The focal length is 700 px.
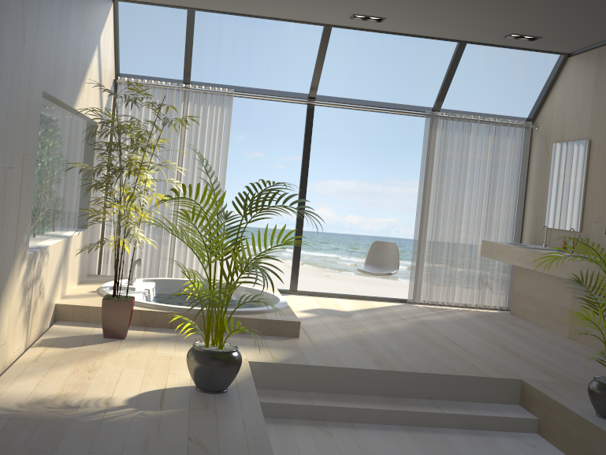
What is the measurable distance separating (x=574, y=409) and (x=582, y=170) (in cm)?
318

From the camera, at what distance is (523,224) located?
7847 mm

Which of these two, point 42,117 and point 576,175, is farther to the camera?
point 576,175

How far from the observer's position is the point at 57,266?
5.01m

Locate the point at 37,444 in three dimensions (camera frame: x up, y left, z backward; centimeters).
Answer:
(-87, 107, -279)

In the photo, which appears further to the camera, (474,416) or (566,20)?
(566,20)

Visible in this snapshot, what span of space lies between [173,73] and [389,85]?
17.8 feet

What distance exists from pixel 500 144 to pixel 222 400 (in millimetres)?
5087

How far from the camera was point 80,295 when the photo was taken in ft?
18.0

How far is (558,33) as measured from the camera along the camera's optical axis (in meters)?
6.36

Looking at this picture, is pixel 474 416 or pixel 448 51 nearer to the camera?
pixel 474 416

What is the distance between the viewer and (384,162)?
58.4 feet

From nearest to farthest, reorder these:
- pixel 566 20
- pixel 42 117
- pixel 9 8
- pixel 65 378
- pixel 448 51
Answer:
pixel 9 8, pixel 65 378, pixel 42 117, pixel 566 20, pixel 448 51

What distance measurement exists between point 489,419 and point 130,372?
2227 mm

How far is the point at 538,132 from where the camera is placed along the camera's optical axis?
766cm

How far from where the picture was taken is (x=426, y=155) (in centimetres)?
753

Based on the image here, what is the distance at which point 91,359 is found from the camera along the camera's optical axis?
13.6 feet

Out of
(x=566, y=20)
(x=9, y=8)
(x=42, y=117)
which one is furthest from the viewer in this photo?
(x=566, y=20)

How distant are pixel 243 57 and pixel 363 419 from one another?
14287 mm

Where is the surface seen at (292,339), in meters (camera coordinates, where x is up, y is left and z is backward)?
(-0.84, 0.08, -5.27)

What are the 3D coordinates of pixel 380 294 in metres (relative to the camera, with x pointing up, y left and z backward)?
(-1.70, -1.96, -17.94)

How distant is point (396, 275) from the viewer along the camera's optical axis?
17.9m

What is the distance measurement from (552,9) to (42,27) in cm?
396
